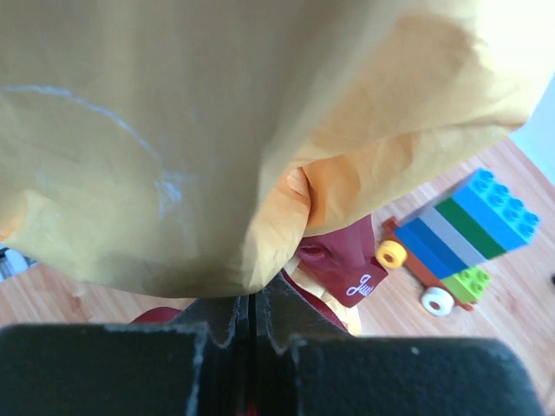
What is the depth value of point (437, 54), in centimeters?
It's roughly 6.6 cm from the lens.
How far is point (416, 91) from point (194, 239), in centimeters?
Approximately 5.4 cm.
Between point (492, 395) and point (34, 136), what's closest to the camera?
The closer one is point (492, 395).
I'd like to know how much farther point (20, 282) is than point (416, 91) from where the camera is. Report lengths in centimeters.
Around 19.1 cm deeper.
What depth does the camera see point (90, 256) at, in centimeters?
I'd say 8.5 cm.
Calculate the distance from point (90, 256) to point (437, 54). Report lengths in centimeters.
Looks like 8.3 cm.
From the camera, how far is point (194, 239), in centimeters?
About 8.1 cm from the camera.
